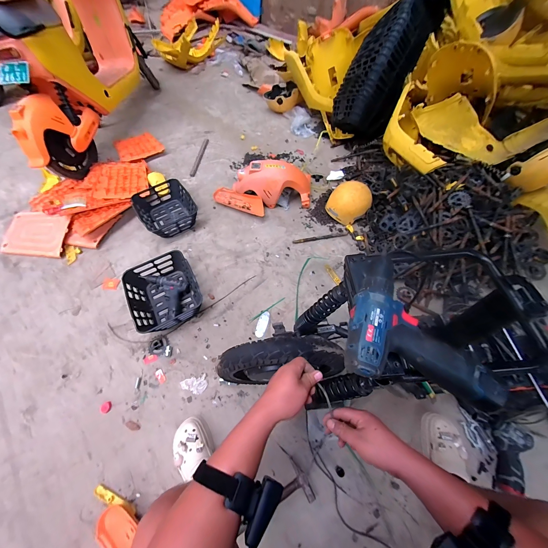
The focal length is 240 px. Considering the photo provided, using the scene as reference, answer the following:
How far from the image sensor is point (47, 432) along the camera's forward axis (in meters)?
0.868

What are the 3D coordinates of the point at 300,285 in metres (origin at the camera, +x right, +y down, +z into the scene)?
(0.129, 0.057, 1.164)

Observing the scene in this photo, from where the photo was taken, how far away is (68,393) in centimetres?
92.5

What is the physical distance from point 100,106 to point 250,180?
1.276 meters

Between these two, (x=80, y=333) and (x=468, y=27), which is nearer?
(x=80, y=333)

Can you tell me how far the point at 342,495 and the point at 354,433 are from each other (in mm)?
574

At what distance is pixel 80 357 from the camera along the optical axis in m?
1.006

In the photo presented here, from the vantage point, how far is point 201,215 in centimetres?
143.2

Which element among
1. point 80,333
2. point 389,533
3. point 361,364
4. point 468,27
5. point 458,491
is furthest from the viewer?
point 468,27

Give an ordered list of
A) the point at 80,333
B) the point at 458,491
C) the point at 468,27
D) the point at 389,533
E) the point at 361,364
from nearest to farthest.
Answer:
the point at 361,364 < the point at 458,491 < the point at 389,533 < the point at 80,333 < the point at 468,27

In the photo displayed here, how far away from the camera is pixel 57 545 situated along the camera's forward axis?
713 millimetres

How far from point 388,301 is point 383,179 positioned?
1419 mm

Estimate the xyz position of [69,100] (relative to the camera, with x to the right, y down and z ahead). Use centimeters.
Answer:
(-127.3, -107.9, 147.7)

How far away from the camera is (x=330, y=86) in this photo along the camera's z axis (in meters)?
1.939

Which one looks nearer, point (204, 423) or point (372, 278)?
point (372, 278)

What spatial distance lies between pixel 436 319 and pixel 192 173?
1.647 meters

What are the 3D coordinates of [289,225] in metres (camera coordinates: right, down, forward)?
(0.091, -0.283, 1.382)

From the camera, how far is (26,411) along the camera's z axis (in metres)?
0.906

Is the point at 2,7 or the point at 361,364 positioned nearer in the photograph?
the point at 361,364

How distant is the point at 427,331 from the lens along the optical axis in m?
0.778

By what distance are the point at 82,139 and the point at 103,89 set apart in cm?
45.0

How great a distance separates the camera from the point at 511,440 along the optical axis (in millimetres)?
827

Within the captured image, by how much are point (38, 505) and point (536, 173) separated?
3.005 metres
